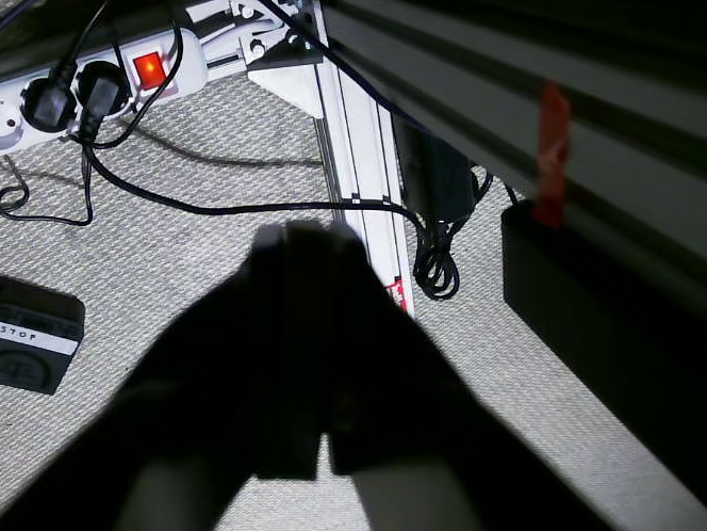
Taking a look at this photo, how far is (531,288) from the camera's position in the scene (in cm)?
21.5

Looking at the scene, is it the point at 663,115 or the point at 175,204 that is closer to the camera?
the point at 663,115

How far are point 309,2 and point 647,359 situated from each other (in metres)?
0.367

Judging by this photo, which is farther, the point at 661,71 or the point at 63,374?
the point at 63,374

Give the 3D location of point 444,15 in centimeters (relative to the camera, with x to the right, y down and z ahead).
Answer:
(3.9, -10.9, 26.1)

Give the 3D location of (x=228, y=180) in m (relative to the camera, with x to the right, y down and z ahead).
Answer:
(-0.127, -0.085, 0.574)

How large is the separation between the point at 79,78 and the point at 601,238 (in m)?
0.374

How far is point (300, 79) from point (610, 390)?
42.3cm

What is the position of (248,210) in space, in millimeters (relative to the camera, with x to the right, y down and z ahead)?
(-110, -57, 592)

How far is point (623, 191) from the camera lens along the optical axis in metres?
0.181

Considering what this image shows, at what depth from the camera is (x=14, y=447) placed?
0.646 m

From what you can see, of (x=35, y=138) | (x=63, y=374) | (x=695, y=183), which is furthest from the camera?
(x=63, y=374)

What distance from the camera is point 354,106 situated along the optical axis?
559mm

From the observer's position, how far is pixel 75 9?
0.453 metres

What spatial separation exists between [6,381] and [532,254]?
1.893ft

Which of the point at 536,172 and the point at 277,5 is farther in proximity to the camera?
the point at 277,5

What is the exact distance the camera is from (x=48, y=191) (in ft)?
1.709

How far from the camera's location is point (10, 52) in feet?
1.360

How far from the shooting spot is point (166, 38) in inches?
16.87

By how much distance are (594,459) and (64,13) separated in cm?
100.9

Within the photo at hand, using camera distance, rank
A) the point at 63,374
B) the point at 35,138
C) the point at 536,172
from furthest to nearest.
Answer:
the point at 63,374 > the point at 35,138 > the point at 536,172

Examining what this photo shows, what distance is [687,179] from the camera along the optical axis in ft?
0.521

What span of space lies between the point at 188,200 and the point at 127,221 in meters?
0.065
